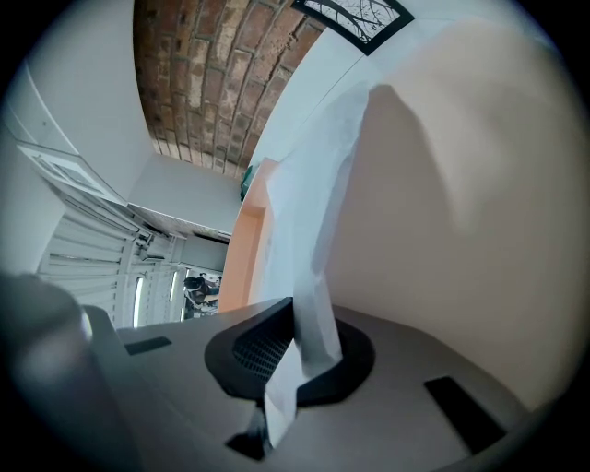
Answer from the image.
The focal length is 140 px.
Input: Of the two, the spot at pixel (246, 299) and the spot at pixel (177, 292), which one is farther back? Reply in plain English.
Output: The spot at pixel (177, 292) is the farther one.
Input: Of the two, the spot at pixel (222, 226) and the spot at pixel (266, 185), which one is farther back? Reply in plain English.
Output: The spot at pixel (222, 226) is the farther one.
Input: Of the two, the spot at pixel (218, 268) and the spot at pixel (178, 192), which one is farther back? Reply in plain English.
Output: The spot at pixel (218, 268) is the farther one.
Input: What is the direct line distance between the spot at pixel (246, 299) and the spot at pixel (207, 248)? Answer in mm. Reply in plain English.
Output: Around 2432 millimetres.
Input: Checking: how far is the spot at pixel (207, 248) from my camera right now? Answer in mm. Reply in plain English.
Output: Close to 2220 millimetres.
Input: The spot at pixel (218, 268) from the spot at pixel (178, 192), distance? Answer in mm. Reply in plain English.
Output: That's roughly 2163 millimetres.
